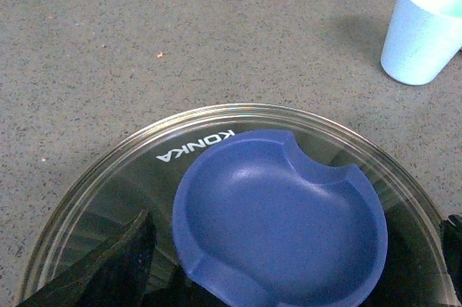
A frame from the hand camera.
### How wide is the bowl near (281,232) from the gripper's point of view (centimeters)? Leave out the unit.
5.9

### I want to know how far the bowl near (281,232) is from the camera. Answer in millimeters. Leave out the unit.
102

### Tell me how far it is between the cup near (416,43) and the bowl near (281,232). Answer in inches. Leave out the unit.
10.7

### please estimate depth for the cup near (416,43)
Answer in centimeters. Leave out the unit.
31.0

